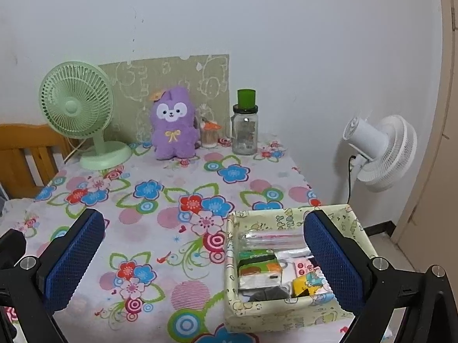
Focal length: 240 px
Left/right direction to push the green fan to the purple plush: right.
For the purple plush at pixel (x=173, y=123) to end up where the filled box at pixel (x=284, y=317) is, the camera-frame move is 177 millimetres to the right, 252 millimetres down and 485 millimetres back.
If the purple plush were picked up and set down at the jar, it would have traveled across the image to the right.
